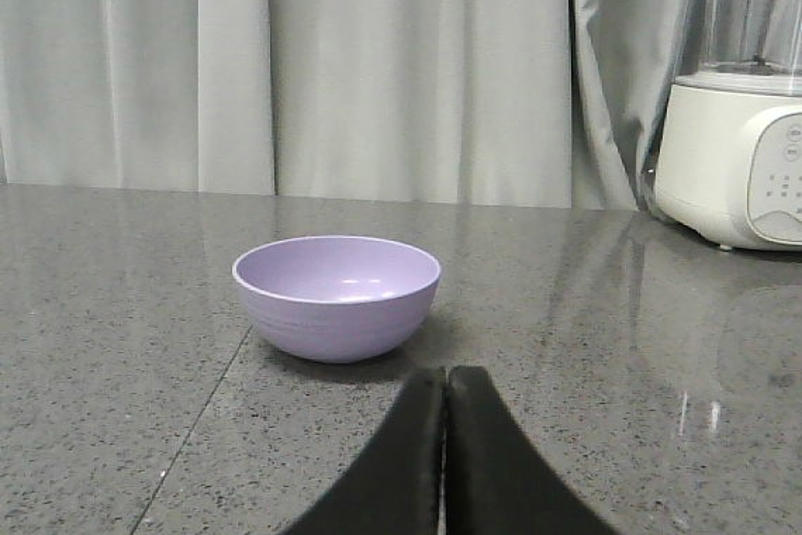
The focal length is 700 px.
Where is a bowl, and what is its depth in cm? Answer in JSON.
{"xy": [386, 283], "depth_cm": 50.9}
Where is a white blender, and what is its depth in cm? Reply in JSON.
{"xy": [777, 149], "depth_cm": 68.1}
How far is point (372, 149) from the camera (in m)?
0.887
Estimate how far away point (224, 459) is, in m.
0.349
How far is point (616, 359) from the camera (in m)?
0.481
